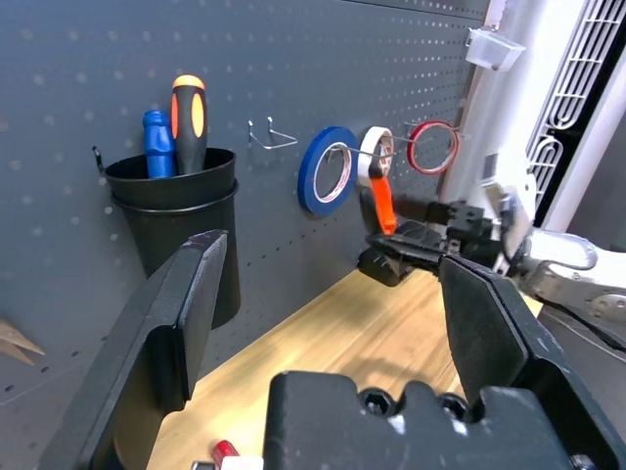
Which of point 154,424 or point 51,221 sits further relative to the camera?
point 51,221

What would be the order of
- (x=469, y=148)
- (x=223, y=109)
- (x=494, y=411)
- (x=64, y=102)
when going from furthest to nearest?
(x=469, y=148) > (x=223, y=109) > (x=64, y=102) > (x=494, y=411)

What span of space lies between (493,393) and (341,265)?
20.74 inches

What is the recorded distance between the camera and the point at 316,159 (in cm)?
45.3

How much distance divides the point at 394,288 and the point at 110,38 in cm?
53.2

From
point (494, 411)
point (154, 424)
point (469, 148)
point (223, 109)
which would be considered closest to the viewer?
point (494, 411)

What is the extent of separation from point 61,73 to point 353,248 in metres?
0.443

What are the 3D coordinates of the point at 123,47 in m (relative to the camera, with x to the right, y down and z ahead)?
(-0.128, -0.130, 0.263)

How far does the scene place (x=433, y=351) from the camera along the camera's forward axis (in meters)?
0.535

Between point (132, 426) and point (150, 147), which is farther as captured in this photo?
point (150, 147)

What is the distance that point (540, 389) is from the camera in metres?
0.080

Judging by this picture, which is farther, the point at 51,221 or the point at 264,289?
the point at 264,289

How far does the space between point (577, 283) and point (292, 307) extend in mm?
327

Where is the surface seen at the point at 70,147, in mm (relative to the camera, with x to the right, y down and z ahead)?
(-161, -61, 258)

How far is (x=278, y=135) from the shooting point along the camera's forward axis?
0.402 meters

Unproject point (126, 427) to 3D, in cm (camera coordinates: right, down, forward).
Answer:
(-3.4, 3.4, 7.0)

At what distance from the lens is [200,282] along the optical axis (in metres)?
0.097

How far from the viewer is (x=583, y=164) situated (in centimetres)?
92.8

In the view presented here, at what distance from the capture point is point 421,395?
6.2 cm

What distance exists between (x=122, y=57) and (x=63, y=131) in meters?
0.065

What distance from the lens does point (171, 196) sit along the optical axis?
0.809ft

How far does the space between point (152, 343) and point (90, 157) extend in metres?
0.237

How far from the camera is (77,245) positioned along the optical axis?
28.1 centimetres
